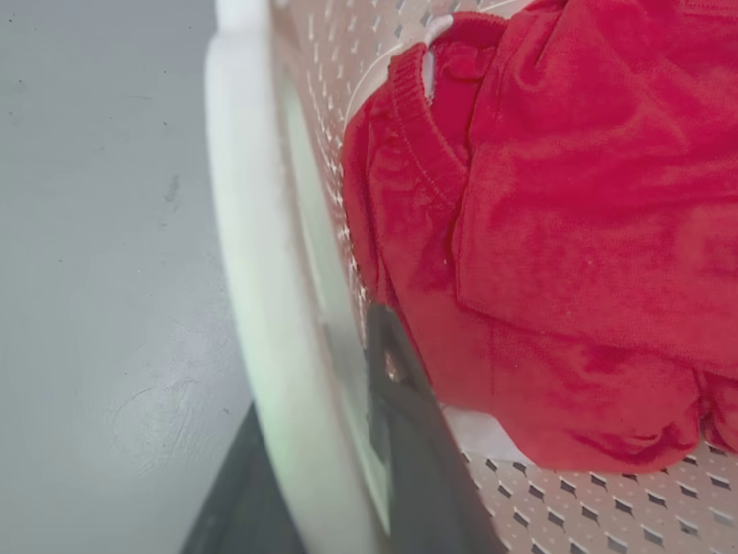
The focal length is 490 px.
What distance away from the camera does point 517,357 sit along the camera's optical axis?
0.712 feet

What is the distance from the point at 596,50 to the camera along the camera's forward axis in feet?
0.686

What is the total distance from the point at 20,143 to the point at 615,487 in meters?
0.433

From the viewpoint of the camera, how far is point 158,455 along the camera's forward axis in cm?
33.9

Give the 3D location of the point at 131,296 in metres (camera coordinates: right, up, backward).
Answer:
(-0.168, -0.014, -0.338)

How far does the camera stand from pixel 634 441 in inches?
8.49

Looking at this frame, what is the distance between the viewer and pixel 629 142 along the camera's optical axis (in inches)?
8.16

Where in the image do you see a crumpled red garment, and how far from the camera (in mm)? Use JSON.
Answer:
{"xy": [667, 225], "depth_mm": 201}

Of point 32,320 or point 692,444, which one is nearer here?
point 692,444

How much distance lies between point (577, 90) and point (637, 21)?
42 mm

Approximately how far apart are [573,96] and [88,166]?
1.035 ft

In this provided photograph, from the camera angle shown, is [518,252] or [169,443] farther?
[169,443]

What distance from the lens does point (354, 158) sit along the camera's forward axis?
0.240 metres

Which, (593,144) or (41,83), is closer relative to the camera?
(593,144)

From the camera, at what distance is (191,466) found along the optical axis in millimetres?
340

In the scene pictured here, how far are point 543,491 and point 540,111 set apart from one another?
175 mm

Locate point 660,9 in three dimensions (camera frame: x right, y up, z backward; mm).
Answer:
(129, 118, -215)

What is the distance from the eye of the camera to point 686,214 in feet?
0.659
